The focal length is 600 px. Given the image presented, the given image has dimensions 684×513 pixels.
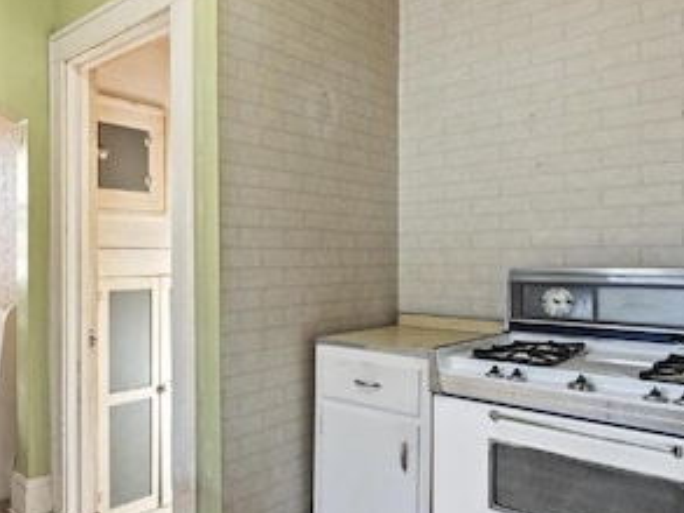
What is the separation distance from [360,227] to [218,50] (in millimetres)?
1030

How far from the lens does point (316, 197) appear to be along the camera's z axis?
2.44m

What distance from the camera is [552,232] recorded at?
2.62 meters

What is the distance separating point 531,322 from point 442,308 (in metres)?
0.48

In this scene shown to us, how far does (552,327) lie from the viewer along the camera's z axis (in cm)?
241

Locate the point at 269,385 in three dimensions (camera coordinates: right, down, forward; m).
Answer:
(-0.29, 0.48, 2.21)

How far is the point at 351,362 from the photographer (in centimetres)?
224

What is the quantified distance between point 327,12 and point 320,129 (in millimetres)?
493

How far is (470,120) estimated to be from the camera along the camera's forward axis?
2.81 meters

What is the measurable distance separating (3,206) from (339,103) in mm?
2152

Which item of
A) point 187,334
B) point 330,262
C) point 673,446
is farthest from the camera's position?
point 330,262

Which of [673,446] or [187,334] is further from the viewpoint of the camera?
[187,334]

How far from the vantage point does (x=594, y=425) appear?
1738 mm

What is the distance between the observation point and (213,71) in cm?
200

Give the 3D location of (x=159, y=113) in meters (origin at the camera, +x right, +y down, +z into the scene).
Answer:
(-1.03, -0.80, 3.22)

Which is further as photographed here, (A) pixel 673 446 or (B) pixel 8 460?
(B) pixel 8 460

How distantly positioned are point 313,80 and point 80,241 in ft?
4.15

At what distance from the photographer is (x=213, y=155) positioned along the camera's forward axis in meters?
2.01

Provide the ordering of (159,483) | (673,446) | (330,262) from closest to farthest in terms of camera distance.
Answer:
(673,446)
(330,262)
(159,483)

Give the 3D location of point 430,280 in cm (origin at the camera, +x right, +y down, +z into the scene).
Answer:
(37, 11, 290)

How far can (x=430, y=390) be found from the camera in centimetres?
203

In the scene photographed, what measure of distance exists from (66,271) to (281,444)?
4.10ft

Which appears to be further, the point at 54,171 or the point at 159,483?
the point at 159,483
